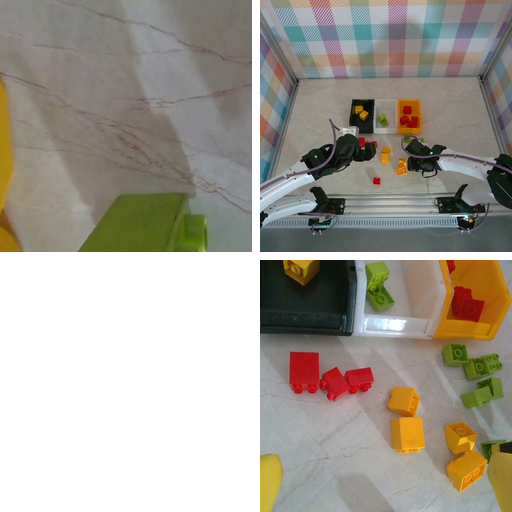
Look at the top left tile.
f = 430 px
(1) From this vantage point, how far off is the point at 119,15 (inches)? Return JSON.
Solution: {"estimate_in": 4.1}
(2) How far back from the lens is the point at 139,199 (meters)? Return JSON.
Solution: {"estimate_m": 0.110}
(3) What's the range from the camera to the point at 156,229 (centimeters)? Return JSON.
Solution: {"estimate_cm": 9.3}
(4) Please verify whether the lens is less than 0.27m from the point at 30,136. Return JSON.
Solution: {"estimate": true}
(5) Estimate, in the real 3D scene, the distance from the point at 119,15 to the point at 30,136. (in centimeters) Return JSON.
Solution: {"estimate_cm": 4.0}
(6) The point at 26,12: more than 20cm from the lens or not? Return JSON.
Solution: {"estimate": false}
